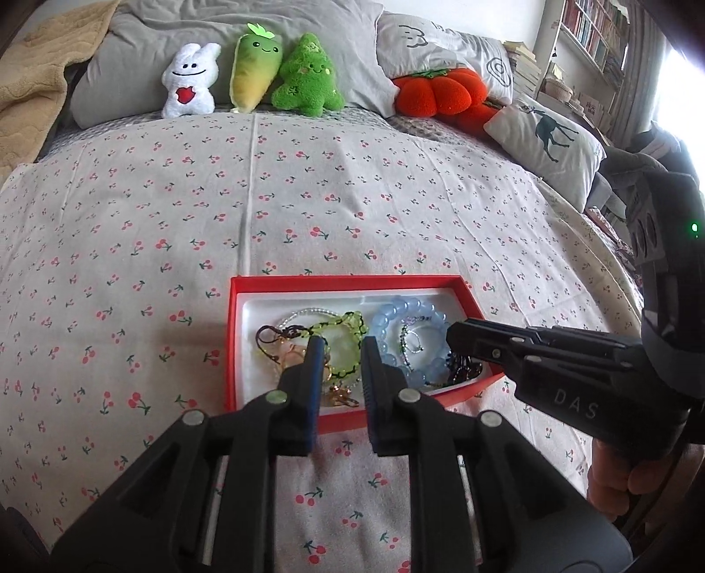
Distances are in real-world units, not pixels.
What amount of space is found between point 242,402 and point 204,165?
0.296 meters

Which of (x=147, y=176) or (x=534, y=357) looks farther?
(x=147, y=176)

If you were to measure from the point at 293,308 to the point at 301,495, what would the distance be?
12.5 cm

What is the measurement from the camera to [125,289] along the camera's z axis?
0.598 ft

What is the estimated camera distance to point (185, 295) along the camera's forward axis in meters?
0.195

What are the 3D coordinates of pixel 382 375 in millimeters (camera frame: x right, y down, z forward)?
(15, 35, 91)

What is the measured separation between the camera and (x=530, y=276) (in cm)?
31.8

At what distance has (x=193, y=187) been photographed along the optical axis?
0.282 metres

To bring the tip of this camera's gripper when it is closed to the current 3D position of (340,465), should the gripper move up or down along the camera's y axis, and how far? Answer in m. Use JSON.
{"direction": "down", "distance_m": 0.087}

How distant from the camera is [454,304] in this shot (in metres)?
0.206

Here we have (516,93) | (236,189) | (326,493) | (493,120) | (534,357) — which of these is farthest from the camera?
(516,93)

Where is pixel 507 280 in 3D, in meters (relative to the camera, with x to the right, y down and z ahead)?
(0.209, 0.005, 0.295)

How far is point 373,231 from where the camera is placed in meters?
0.284

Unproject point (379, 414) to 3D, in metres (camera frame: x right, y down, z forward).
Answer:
(0.012, 0.041, 0.074)

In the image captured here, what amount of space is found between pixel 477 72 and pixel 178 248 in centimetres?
111.1

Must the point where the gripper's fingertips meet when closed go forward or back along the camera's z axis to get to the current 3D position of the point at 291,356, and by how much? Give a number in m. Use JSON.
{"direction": "forward", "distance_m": 0.021}

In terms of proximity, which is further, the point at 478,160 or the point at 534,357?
the point at 478,160

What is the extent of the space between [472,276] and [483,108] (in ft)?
2.341

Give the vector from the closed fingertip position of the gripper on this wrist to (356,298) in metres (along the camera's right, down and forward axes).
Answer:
(0.011, -0.020, 0.059)

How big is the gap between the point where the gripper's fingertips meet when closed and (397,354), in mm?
60

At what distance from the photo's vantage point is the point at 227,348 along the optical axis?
0.130 m

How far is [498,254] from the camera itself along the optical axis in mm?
334

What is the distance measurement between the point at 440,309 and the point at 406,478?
5.12 inches

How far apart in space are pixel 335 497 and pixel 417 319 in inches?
5.49

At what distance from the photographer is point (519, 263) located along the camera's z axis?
1.091ft

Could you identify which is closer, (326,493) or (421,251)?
(326,493)

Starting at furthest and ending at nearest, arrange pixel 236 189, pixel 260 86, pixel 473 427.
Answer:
pixel 260 86 → pixel 236 189 → pixel 473 427
